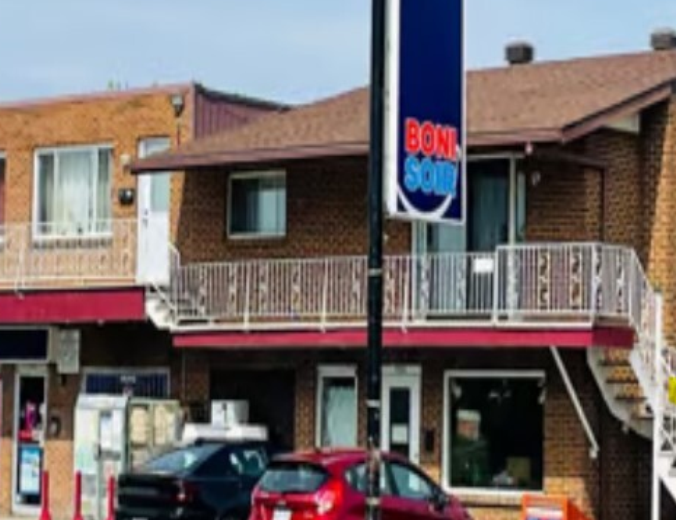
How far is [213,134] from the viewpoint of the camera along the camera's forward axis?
114 feet

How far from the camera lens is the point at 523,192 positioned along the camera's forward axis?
101 feet

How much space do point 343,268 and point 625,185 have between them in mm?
4408

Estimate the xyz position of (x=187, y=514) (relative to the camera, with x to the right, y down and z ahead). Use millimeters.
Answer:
(-1815, 3068, 25046)

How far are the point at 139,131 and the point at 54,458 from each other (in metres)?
5.94

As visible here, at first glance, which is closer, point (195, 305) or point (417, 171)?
point (417, 171)

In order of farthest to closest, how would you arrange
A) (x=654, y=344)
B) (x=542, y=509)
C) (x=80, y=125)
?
(x=80, y=125)
(x=654, y=344)
(x=542, y=509)

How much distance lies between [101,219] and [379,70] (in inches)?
662

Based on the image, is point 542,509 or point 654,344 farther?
point 654,344

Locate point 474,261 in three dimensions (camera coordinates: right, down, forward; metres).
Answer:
(1.93, 0.02, 29.63)

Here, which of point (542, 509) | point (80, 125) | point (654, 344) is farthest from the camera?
point (80, 125)

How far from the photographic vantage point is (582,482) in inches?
1167

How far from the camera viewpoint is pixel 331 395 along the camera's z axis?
32.6 m

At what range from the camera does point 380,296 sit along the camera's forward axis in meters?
19.7

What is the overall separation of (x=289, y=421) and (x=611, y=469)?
18.8 feet

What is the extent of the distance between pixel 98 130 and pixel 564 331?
11.2m

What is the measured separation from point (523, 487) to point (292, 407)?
4.52 metres

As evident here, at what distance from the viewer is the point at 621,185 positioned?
30.9 metres

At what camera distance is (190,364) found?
34.5 metres

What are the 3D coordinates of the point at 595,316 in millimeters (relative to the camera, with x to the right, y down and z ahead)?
(3465, 766, 28162)

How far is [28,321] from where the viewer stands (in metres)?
35.6

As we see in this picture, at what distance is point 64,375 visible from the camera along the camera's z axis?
3664 cm

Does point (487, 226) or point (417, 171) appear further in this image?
point (487, 226)
